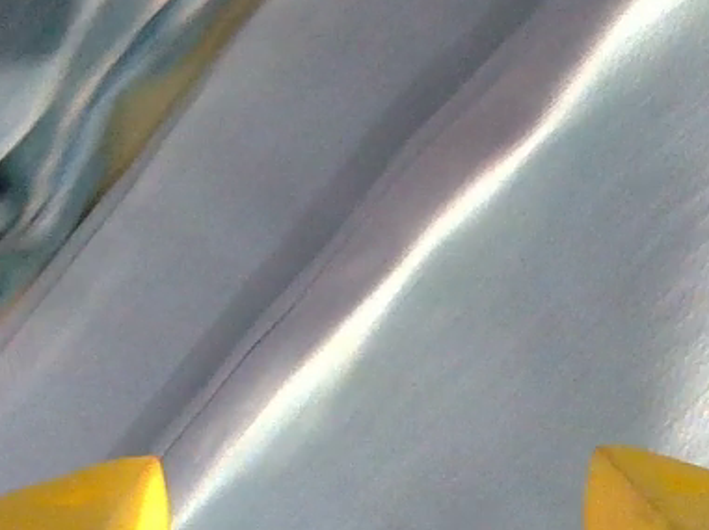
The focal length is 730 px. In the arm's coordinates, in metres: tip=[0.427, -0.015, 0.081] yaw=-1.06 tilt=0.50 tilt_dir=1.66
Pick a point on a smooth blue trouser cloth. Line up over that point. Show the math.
Smooth blue trouser cloth: at (598, 222)
Spot straight below the gripper: (515, 307)
Gap right in the picture ≈ 0.016 m
Gap up in the picture ≈ 0.020 m
Picture right, in the arm's axes = (cos(yaw), sin(yaw)) = (cos(-1.06), sin(-1.06)) = (0.489, -0.872)
Picture up, in the arm's axes = (-sin(yaw), cos(yaw)) = (0.872, 0.489)
Move = gap right × picture right + gap up × picture up = 0.016 × (0.489, -0.872) + 0.020 × (0.872, 0.489) = (0.025, -0.004) m
New position = tip + move = (0.427, -0.015) + (0.025, -0.004) = (0.452, -0.019) m
Distance to move = √(0.025² + (-0.004)²) = 0.025 m
Lined up before the move (within 0.02 m)? 0.025 ≥ 0.02, so no
